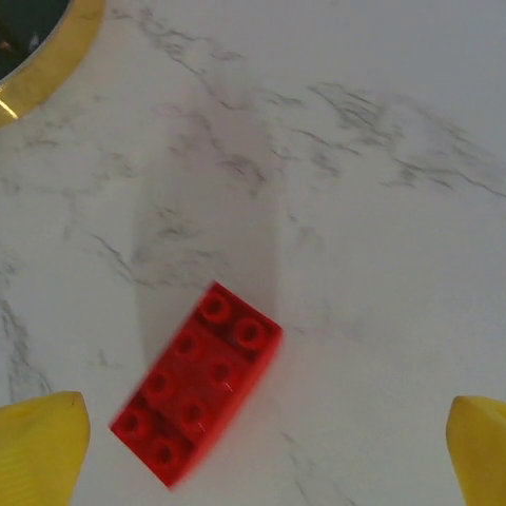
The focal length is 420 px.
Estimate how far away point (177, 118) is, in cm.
20.6
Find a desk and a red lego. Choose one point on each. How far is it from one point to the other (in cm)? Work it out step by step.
Desk: pixel (403, 211), depth: about 16.4 cm
Red lego: pixel (197, 383), depth: about 14.0 cm
Difference across the image: about 9.8 cm
Depth difference = 16.4 - 14.0 = 2.4 cm
Total distance = sqrt(difference across the image^2 + depth difference^2) = sqrt(9.8^2 + 2.4^2) = 10.1 cm
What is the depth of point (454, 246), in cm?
15.5
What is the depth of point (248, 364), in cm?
13.9
